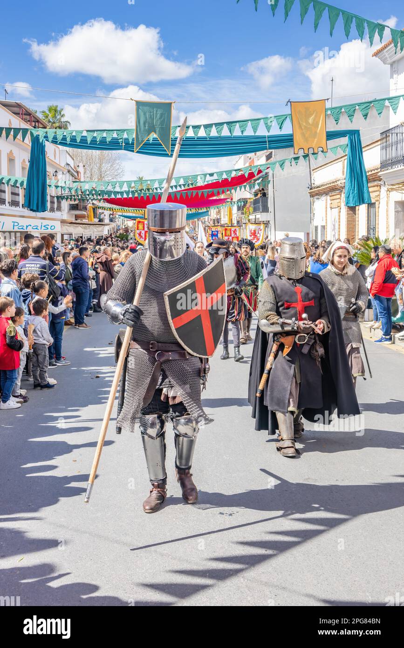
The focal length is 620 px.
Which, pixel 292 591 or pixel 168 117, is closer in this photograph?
pixel 292 591

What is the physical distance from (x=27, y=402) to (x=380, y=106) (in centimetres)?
701

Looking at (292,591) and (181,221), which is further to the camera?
(181,221)

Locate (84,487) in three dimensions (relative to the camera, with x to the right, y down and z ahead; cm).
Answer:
(-84, 116, 438)

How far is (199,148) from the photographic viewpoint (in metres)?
11.5

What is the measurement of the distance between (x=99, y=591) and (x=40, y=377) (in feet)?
16.0

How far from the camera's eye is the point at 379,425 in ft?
19.5

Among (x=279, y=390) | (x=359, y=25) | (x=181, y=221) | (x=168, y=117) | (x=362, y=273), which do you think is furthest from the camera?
(x=362, y=273)

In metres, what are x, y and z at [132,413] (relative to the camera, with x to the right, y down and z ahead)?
(-0.45, 0.59, 4.02)

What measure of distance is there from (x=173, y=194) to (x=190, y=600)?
59.6 feet

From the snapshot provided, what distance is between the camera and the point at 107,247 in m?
15.1

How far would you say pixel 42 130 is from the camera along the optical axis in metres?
11.2

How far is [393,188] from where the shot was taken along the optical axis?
21656 mm

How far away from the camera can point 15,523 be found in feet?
12.5

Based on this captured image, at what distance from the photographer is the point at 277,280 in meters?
5.41

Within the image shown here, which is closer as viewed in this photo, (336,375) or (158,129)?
(336,375)

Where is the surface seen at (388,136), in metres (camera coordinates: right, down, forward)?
(6.65, -6.67, 21.94)

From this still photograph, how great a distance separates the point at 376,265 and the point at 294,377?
6.67 meters

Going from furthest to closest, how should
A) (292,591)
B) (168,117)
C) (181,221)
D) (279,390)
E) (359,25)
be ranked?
(168,117) → (359,25) → (279,390) → (181,221) → (292,591)

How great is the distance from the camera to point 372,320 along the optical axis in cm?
1413

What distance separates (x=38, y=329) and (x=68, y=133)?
4.86 m

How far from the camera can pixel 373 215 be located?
958 inches

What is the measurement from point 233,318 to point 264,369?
4040mm
